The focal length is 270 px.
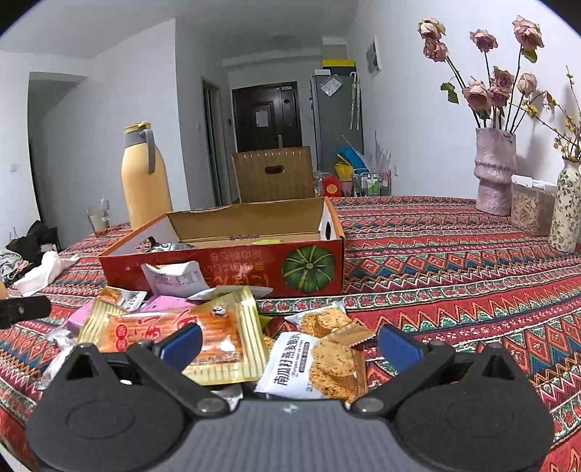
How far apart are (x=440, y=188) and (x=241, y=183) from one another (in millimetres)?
983

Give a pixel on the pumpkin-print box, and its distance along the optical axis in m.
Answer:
[225,269], 0.296 m

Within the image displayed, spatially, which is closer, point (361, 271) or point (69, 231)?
point (361, 271)

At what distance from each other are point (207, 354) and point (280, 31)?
4203mm

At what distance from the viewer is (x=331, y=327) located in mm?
228

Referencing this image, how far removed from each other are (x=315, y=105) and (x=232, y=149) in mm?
2134

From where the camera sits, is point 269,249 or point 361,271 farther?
point 361,271

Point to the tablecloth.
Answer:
(454, 261)

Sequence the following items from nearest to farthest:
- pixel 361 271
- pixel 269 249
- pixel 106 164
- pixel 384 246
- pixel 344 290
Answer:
pixel 269 249
pixel 344 290
pixel 361 271
pixel 384 246
pixel 106 164

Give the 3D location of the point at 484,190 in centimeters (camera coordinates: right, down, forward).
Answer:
(53.0, -19.8, 58.5)

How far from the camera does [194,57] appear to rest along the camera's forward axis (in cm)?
255.5

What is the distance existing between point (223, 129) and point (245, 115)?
2.561ft

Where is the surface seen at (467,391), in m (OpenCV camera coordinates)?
(0.045, 0.033, 0.052)

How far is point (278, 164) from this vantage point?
1.263 meters

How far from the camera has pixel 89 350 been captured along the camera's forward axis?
7.0cm

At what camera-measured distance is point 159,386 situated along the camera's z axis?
0.063 meters

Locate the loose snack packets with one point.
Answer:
[203, 326]

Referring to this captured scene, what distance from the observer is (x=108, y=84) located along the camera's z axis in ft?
6.984

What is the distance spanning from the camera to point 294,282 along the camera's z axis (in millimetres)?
301

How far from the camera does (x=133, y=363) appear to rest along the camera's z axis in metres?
0.072
